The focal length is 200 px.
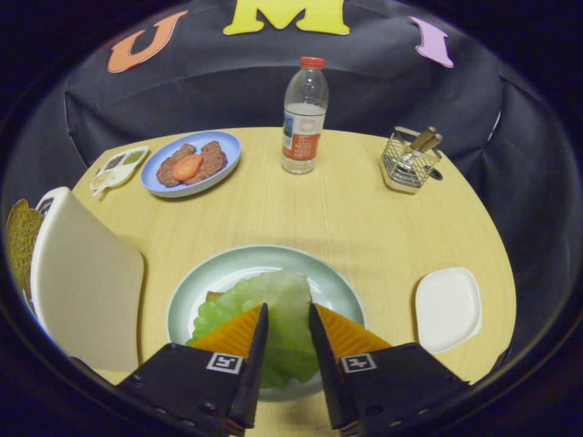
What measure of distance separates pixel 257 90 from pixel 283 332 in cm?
63.7

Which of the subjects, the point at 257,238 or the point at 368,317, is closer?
the point at 368,317

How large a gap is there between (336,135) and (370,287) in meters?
0.428

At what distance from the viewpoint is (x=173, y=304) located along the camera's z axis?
15.5 cm

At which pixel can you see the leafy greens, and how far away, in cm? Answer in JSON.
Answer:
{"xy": [274, 316], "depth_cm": 14.4}

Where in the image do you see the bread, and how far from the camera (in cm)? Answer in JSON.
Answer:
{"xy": [213, 296], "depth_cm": 17.6}

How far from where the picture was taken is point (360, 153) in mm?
412

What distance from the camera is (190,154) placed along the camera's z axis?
353mm

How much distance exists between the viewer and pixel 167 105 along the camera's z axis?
16.63 inches

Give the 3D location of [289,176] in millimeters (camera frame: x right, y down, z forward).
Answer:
(-3, -84, 339)

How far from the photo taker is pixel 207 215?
271 millimetres

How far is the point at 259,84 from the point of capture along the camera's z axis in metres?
0.433

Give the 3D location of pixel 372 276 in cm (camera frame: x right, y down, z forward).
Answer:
(10.1, 8.2, 21.9)

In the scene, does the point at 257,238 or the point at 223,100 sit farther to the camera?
the point at 223,100

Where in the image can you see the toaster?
[86,279]

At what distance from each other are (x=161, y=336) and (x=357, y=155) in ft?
1.677

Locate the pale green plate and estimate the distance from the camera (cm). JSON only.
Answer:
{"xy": [238, 258], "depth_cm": 20.7}

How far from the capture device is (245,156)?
1.232 feet

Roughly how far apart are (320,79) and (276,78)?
13.78 inches

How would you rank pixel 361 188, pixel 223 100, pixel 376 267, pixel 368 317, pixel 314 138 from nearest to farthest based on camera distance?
1. pixel 368 317
2. pixel 376 267
3. pixel 314 138
4. pixel 361 188
5. pixel 223 100

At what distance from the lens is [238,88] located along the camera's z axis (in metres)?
0.437
